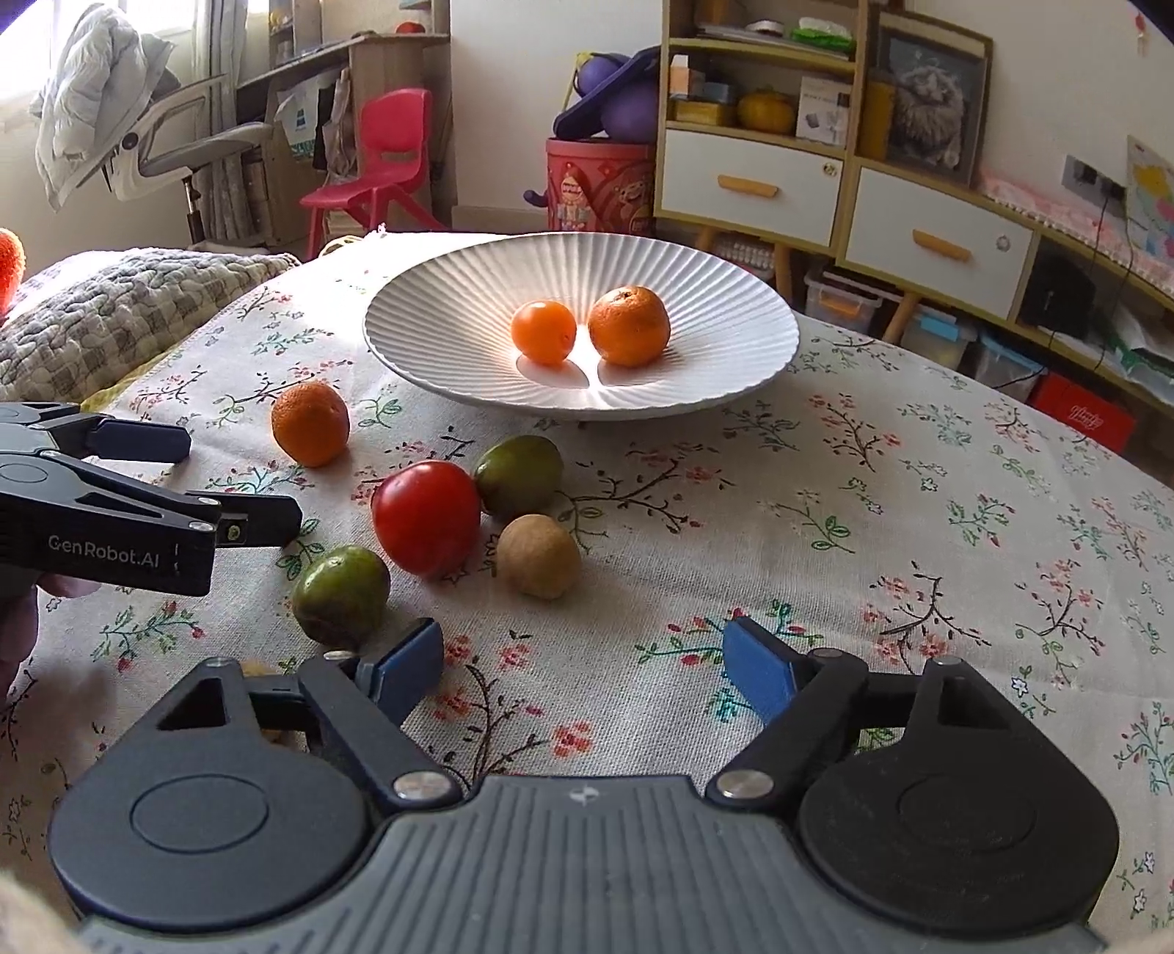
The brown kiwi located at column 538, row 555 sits 15.8 centimeters from the camera.
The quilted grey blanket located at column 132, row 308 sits 29.4 centimeters from the camera.
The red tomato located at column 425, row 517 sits 16.4 centimeters from the camera.
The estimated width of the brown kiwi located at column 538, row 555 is 2.6 centimeters.
